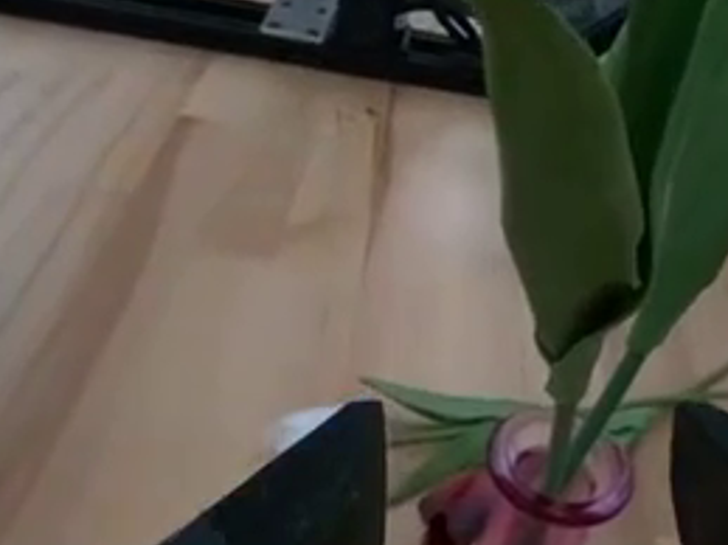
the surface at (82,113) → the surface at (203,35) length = 6 inches.
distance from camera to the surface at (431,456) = 16 inches.
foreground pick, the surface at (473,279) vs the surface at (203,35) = The surface at (473,279).
